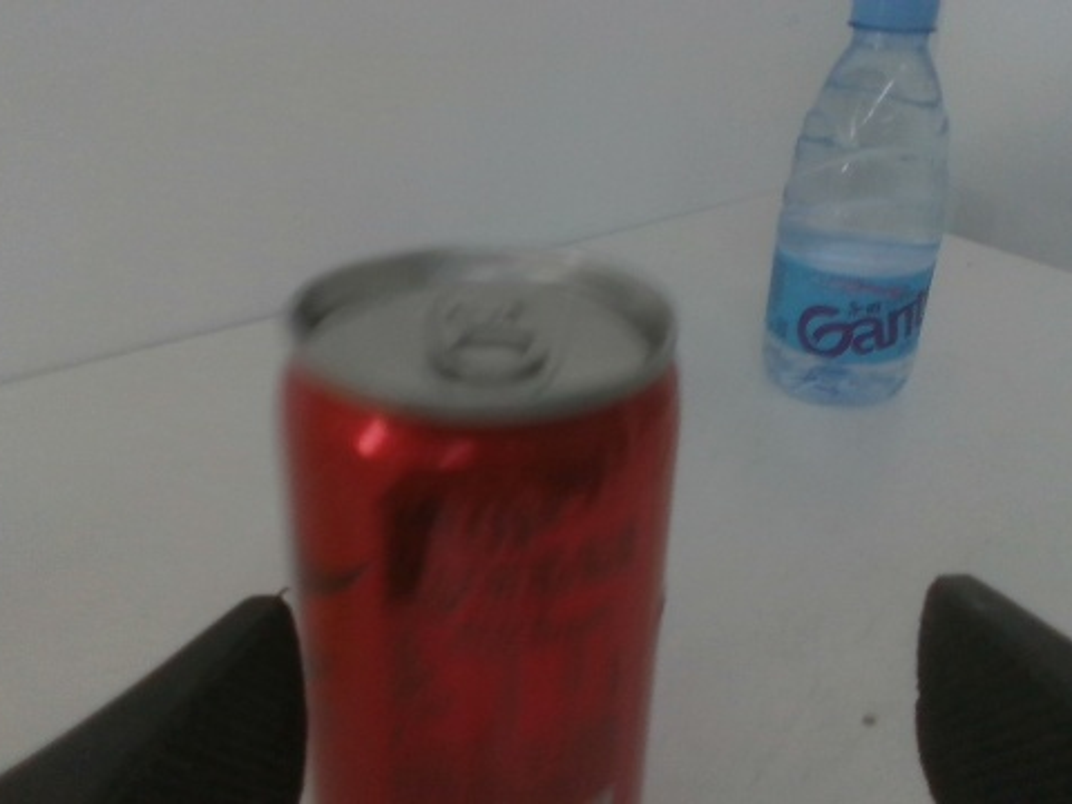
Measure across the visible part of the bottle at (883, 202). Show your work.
Physical span ≈ 6.2 cm
Edge pixels: (788, 185), (946, 214)
Apparent span = √((946 - 788)² + (214 - 185)²) = 161 px
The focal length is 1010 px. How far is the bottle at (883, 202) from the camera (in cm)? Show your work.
Distance from the camera = focal length · physical span / apparent span = 1010 · 6.2 / 161 = 38.9 cm
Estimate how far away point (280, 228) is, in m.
0.485
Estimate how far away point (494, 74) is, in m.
0.519
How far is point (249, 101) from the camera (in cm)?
44.8
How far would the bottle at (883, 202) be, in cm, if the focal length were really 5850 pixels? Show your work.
Distance from the camera = focal length · physical span / apparent span = 5850 · 6.2 / 161 = 225.3 cm
